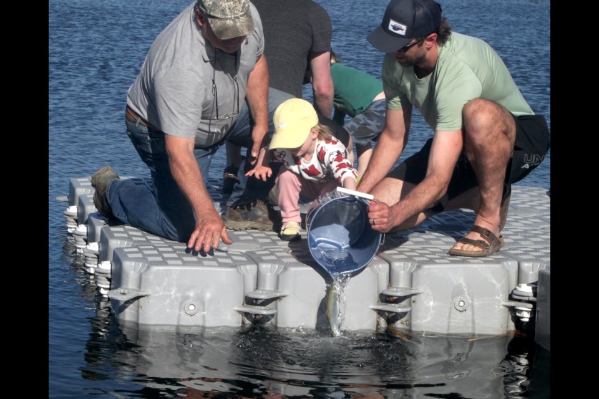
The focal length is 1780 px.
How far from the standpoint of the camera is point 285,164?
9.80m

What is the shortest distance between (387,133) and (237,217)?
105 centimetres

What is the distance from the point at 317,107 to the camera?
1180 centimetres

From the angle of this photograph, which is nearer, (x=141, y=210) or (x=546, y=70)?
(x=141, y=210)

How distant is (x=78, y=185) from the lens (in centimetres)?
1198

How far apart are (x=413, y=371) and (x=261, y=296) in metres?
0.93

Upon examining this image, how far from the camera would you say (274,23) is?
37.6 feet

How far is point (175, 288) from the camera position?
8.61m

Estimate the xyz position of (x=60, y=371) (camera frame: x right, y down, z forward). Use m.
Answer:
(-1.05, 0.76, 7.87)

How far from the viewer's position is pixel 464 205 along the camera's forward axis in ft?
33.4

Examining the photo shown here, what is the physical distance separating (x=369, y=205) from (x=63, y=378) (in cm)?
171

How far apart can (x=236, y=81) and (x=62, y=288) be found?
1.64 metres

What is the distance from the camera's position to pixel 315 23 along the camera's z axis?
37.7ft

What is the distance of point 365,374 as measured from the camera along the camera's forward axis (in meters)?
7.97

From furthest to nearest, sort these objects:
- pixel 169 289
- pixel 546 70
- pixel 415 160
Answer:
pixel 546 70 > pixel 415 160 > pixel 169 289

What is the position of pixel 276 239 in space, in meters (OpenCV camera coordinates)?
(-0.13, 0.22, 9.94)

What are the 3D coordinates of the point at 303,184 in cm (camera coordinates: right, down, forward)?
(2, -8, 1005)

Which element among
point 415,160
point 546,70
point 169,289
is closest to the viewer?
point 169,289

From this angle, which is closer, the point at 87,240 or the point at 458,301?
the point at 458,301

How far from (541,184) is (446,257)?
7.15m

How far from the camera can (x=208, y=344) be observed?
27.9 ft

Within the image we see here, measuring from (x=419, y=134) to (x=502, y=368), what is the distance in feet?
34.9

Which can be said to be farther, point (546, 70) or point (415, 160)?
point (546, 70)
